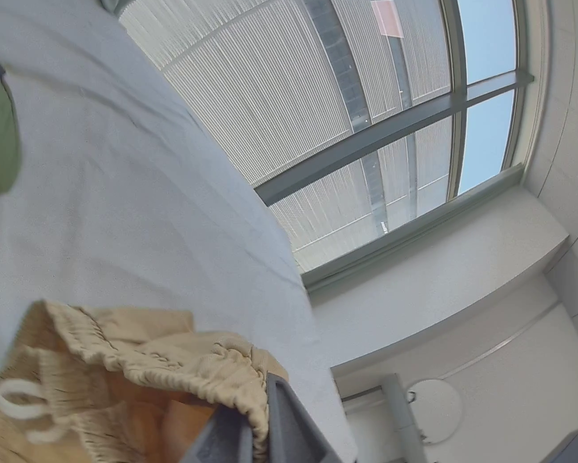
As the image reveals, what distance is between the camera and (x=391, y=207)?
1.95 meters

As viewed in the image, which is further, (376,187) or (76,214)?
(376,187)

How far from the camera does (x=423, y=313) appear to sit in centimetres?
173.9

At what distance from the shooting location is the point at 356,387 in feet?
6.91

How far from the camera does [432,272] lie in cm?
186.9

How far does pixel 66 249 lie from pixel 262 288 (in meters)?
0.57

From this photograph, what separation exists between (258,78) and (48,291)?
1.25 meters

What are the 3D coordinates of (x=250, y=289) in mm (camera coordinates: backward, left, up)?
(-620, 104, -161)

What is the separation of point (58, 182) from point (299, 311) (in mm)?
965

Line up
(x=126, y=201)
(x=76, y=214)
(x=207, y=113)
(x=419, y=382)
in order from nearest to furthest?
(x=76, y=214) < (x=126, y=201) < (x=207, y=113) < (x=419, y=382)

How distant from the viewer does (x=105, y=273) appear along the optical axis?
22.4 centimetres

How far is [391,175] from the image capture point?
1.70 m

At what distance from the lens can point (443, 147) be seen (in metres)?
1.68

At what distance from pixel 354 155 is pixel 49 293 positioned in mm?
1545

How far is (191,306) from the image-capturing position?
35.3 centimetres

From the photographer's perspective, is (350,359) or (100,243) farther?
(350,359)

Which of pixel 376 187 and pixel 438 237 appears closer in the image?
pixel 376 187

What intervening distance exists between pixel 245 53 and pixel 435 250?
207.7cm

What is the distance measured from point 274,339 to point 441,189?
2167 millimetres

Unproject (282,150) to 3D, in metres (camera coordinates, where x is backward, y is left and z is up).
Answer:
(-1.424, 0.036, 0.510)

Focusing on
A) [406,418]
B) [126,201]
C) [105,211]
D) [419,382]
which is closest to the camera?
[105,211]

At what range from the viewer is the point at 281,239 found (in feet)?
4.75

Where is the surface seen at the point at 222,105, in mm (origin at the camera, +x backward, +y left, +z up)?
(-1109, 331, 668)
